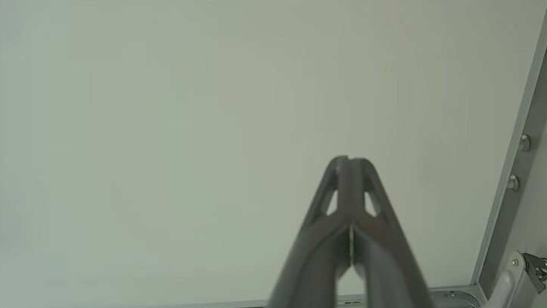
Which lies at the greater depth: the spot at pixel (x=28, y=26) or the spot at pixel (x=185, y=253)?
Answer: The more distant is the spot at pixel (x=185, y=253).
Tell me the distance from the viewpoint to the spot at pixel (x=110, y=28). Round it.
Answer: Maybe 63 cm.
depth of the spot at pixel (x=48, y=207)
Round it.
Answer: 82 cm, roughly.
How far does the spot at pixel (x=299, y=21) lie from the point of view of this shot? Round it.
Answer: Roughly 60 cm from the viewpoint.
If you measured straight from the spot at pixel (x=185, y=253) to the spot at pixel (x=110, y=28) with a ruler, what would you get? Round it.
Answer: That's roughly 49 cm.
